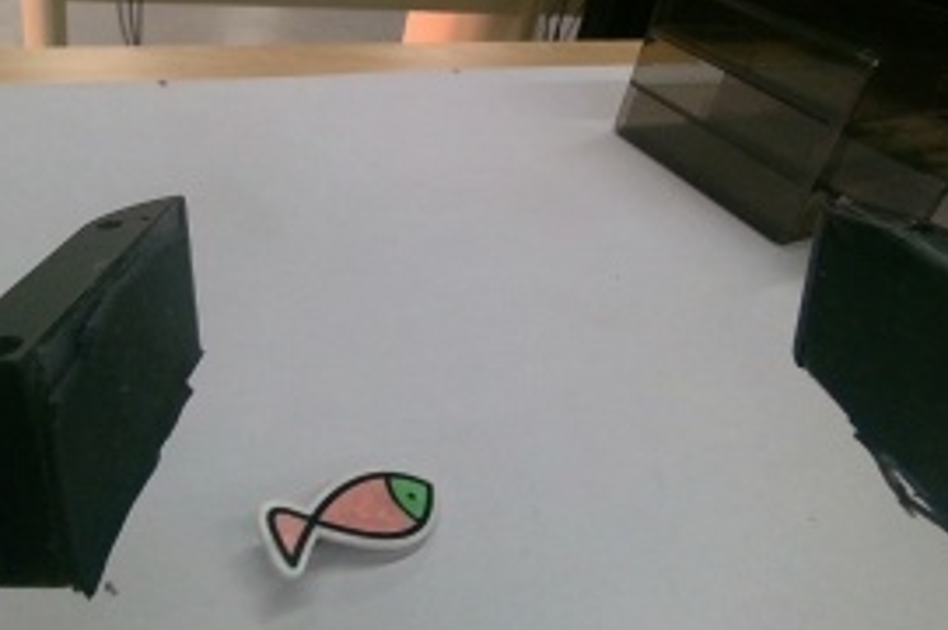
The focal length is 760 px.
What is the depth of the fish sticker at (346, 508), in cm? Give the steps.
True size ~ 1.7 cm
Opposite edges: (340, 483), (356, 544)
Size in pixels = sqrt((356 - 340)**2 + (544 - 483)**2) = 63 px
Distance = focal length * true size / size in pixels = 760 * 1.7 / 63 = 20.5 cm
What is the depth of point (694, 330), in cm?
32.2
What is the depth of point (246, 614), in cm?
18.0
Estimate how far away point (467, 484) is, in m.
0.227
